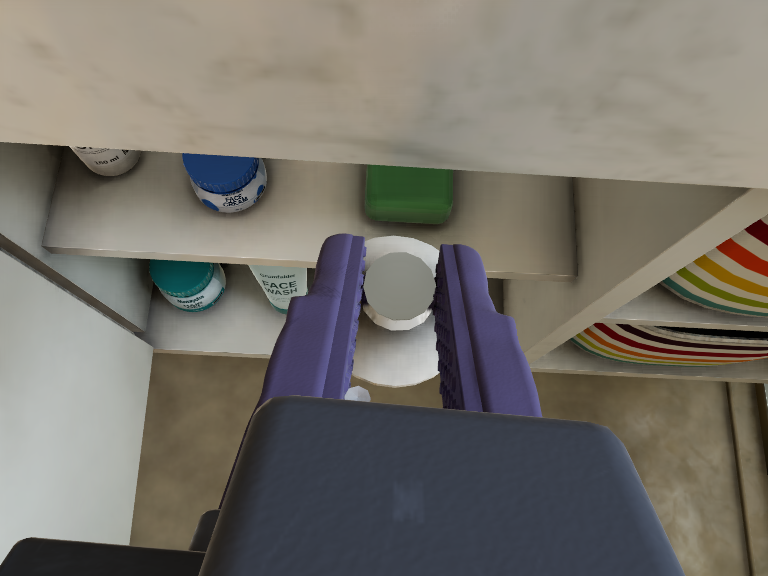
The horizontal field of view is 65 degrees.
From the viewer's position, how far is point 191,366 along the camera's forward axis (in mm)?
836

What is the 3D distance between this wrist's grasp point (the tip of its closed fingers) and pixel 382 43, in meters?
0.059

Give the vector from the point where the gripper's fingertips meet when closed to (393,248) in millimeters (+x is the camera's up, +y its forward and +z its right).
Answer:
(6, 12, -2)

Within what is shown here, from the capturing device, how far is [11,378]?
39.0cm

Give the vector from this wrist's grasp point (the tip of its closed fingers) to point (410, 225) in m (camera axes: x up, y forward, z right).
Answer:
(0.042, 0.295, 0.016)

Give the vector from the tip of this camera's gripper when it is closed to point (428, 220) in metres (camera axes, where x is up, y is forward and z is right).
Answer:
(0.045, 0.282, 0.029)

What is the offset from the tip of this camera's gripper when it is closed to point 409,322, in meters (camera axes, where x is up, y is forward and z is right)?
(-0.015, -0.012, 0.002)

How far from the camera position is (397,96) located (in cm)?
17.8

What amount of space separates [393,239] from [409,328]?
0.035 meters

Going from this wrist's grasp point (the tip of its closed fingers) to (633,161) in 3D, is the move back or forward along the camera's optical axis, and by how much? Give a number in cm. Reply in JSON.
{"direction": "forward", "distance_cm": 3.9}

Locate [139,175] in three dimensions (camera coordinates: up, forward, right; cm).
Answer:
(8.7, 46.5, -18.9)

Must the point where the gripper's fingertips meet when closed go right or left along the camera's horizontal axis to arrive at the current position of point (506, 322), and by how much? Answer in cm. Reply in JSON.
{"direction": "right", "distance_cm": 2.2}

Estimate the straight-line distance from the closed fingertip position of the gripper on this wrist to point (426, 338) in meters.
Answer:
0.022

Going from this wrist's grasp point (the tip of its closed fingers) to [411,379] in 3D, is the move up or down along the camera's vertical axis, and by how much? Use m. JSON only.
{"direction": "down", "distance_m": 0.032}

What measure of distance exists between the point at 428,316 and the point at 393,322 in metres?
0.021

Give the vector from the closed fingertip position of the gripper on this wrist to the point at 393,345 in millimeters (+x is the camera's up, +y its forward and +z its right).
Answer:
(-22, 3, -2)

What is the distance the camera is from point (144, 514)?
0.777 m

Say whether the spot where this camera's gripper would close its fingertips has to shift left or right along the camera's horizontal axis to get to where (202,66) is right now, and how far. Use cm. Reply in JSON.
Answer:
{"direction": "left", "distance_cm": 5.5}

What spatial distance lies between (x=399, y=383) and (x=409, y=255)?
0.124 feet

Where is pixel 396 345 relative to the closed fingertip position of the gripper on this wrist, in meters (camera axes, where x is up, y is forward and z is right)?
(-0.022, 0.003, -0.001)
